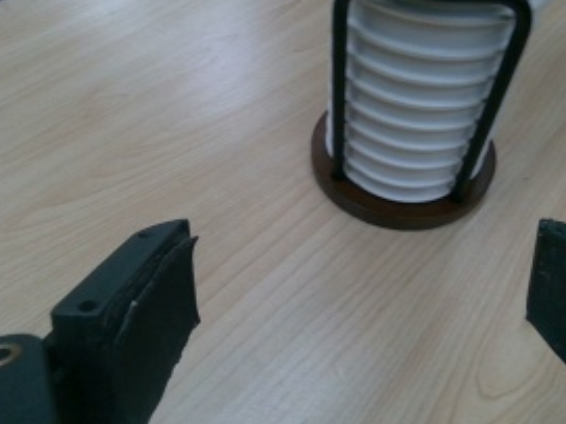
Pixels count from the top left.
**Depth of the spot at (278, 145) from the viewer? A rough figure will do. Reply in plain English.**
Seen from the camera, the spot at (278, 145) lies at a depth of 28 centimetres.

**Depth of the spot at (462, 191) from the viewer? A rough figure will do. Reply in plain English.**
Seen from the camera, the spot at (462, 191) lies at a depth of 22 centimetres.

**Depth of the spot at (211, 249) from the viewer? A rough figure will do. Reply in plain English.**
Seen from the camera, the spot at (211, 249) lies at a depth of 24 centimetres.

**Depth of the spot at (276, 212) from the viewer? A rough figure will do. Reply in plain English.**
Seen from the camera, the spot at (276, 212) lies at a depth of 25 centimetres.

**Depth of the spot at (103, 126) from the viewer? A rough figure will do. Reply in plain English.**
Seen from the camera, the spot at (103, 126) lies at a depth of 29 centimetres.

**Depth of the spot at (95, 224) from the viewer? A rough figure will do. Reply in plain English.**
Seen from the camera, the spot at (95, 224) lies at a depth of 25 centimetres.

